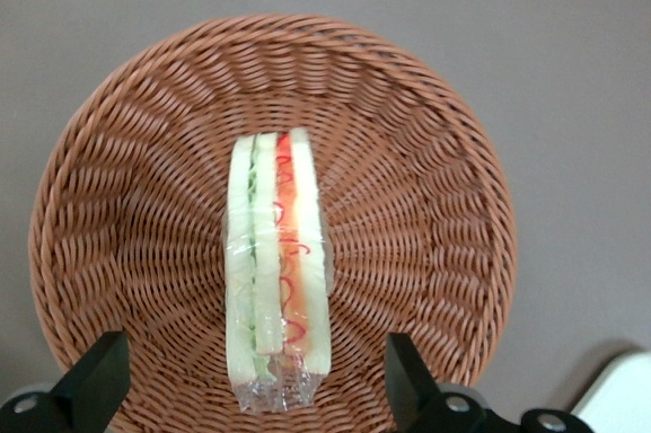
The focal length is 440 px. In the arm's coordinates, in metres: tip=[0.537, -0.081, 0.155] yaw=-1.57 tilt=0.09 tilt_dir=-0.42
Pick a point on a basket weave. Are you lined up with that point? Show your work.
Basket weave: at (125, 238)
Where the gripper would land: (263, 307)
Error right in the picture ≈ -0.097 m
Error up in the picture ≈ 0.015 m
Picture right, in the arm's axes = (cos(yaw), sin(yaw)) = (cos(-1.57), sin(-1.57)) = (0.001, -1.000)
Picture up, in the arm's axes = (-sin(yaw), cos(yaw)) = (1.000, 0.001)
Move = error right × picture right + error up × picture up = -0.097 × (0.001, -1.000) + 0.015 × (1.000, 0.001) = (0.015, 0.097) m
Target = tip + move = (0.537, -0.081) + (0.015, 0.097) = (0.552, 0.016) m
Distance to move = √(0.015² + 0.097²) = 0.098 m
Lined up (within 0.02 m)? 0.098 ≥ 0.02, so no
